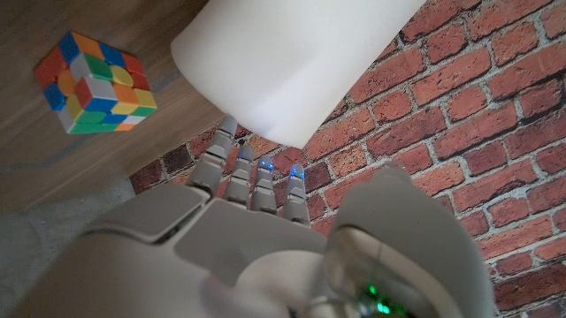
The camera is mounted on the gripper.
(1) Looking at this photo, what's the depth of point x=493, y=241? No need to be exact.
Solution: About 50 cm
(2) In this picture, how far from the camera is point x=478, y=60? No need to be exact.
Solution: About 45 cm
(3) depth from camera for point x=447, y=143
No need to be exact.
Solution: About 48 cm
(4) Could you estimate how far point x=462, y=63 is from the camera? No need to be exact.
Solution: About 46 cm
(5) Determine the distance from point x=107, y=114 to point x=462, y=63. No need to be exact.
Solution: About 66 cm
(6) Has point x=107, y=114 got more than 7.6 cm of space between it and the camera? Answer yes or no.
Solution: Yes
